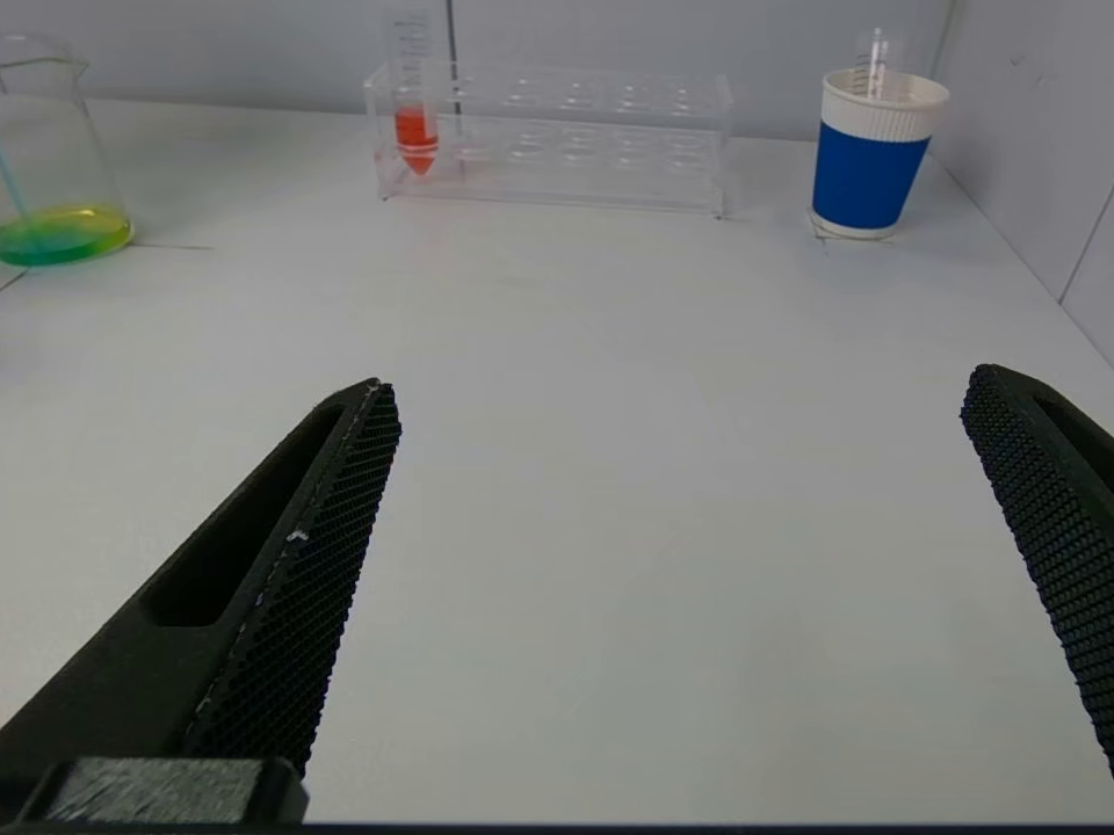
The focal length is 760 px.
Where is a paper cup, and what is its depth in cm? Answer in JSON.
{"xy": [873, 131], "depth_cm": 45.1}
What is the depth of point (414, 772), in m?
0.21
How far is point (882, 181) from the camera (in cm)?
47.2
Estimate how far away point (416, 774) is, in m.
0.21
